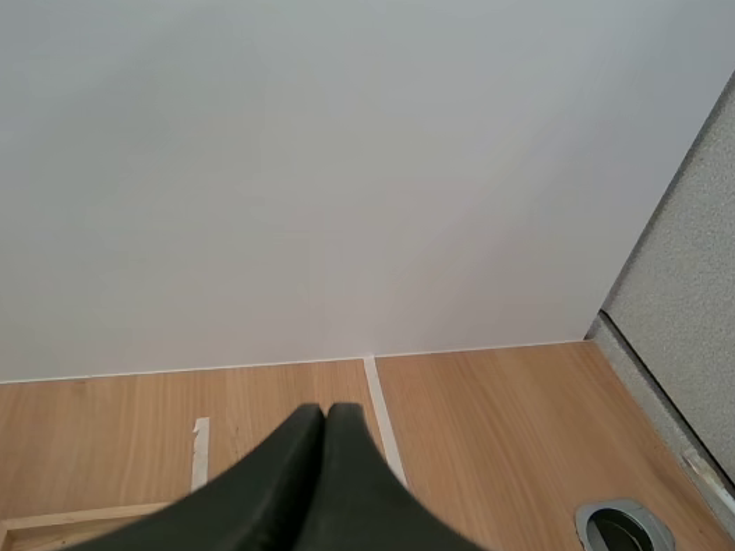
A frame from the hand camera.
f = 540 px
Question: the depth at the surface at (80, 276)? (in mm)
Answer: about 437 mm

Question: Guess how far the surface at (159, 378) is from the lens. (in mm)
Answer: about 523 mm

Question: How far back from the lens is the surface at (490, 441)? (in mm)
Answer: about 499 mm

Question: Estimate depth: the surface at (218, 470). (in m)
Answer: about 0.452 m

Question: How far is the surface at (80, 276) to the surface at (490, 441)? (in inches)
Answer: about 15.0 in

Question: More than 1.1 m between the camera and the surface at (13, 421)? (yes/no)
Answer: no

